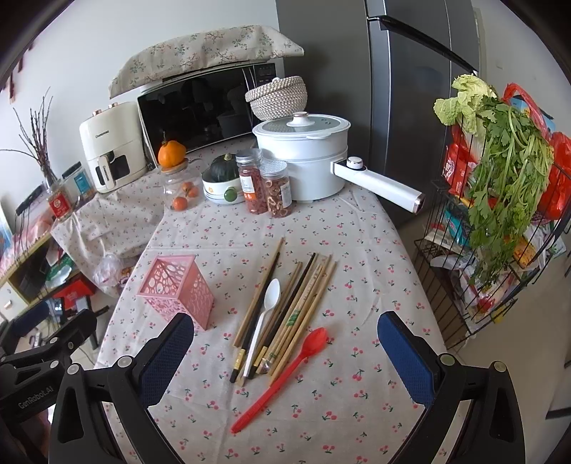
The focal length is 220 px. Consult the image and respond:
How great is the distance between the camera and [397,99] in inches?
17.48

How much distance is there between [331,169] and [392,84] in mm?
324

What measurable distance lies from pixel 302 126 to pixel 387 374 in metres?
0.50

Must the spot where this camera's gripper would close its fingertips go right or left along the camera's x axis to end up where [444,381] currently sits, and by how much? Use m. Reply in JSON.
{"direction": "right", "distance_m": 0.053}

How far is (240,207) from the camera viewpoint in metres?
0.54

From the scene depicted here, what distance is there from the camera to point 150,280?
0.28 m

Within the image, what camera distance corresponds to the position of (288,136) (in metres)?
0.39

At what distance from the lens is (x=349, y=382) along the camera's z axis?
234 mm

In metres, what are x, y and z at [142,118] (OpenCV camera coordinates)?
(-0.421, -0.387, 0.447)

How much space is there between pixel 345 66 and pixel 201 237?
2.173ft

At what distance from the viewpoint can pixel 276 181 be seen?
431mm

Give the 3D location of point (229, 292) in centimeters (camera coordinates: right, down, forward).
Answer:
(-9.9, 7.0, 36.2)

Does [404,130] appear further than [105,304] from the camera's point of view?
No

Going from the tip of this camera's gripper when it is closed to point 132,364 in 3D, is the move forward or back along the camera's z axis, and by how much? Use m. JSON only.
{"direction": "back", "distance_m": 0.069}

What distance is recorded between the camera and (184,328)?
0.10m

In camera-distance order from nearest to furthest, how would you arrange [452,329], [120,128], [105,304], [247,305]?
[247,305] → [452,329] → [120,128] → [105,304]

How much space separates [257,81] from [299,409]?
0.79 metres

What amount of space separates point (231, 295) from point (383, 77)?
646 mm

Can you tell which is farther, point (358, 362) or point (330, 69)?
point (330, 69)

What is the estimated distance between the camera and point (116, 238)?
0.63 m

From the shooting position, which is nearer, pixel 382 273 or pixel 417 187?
pixel 382 273

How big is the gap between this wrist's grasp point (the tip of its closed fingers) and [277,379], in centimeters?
17.1

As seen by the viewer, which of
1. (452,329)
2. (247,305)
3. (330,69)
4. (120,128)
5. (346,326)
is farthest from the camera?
(330,69)

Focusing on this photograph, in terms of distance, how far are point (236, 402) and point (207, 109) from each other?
2.373 feet

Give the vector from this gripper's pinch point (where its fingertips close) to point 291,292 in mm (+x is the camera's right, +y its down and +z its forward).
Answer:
(6, 30, 222)

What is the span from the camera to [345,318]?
306 mm

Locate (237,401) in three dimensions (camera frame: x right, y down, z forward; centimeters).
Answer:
(-6.5, 19.2, 23.0)
